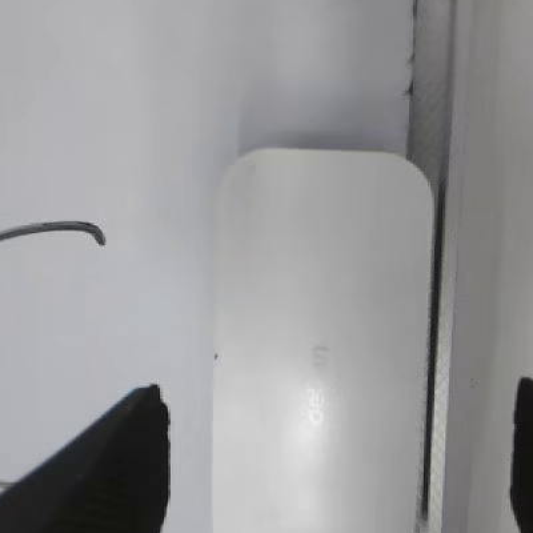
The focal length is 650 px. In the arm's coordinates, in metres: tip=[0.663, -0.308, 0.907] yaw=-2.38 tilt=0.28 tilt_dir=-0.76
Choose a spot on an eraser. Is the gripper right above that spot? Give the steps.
Eraser: at (321, 369)
Spot straight below the gripper: (336, 330)
Gap right in the picture ≈ -0.005 m
Gap up in the picture ≈ -0.012 m
Picture right, in the arm's axes = (cos(yaw), sin(yaw)) = (cos(-2.38), sin(-2.38)) = (-0.724, -0.690)
Picture up, in the arm's axes = (-sin(yaw), cos(yaw)) = (0.690, -0.724)
Move = gap right · picture right + gap up · picture up = -0.005 · (-0.724, -0.690) + (-0.012) · (0.690, -0.724) = (-0.005, 0.012) m
New position = tip + move = (0.663, -0.308) + (-0.005, 0.012) = (0.658, -0.296) m
Distance to move = √((-0.005)² + 0.012²) = 0.013 m
Lined up (within 0.02 m)? 0.013 < 0.02, so yes
